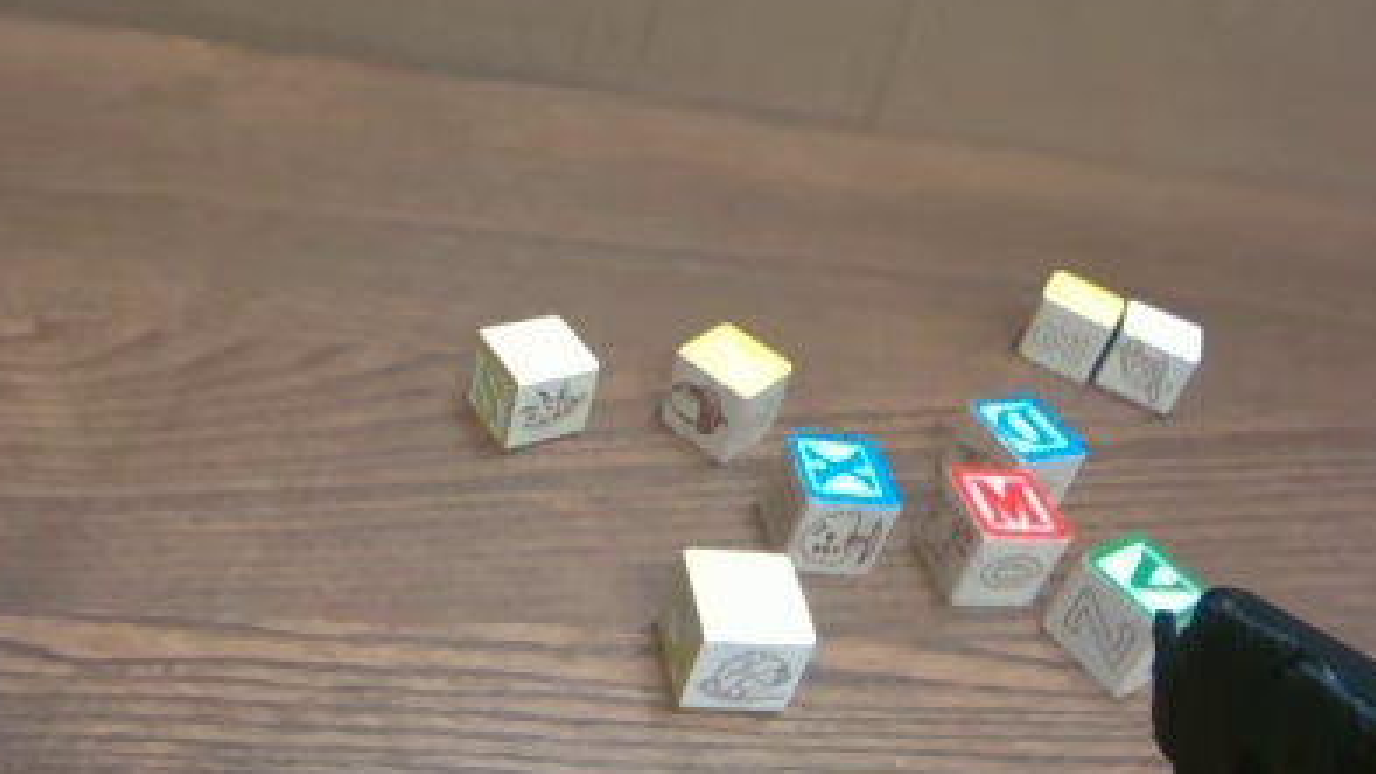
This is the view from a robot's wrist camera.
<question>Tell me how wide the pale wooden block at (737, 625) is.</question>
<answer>4.2 cm.</answer>
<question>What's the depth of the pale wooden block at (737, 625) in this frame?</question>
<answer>28.8 cm.</answer>
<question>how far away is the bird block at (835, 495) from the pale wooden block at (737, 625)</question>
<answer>6.5 cm.</answer>
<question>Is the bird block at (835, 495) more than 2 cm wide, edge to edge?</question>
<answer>Yes.</answer>
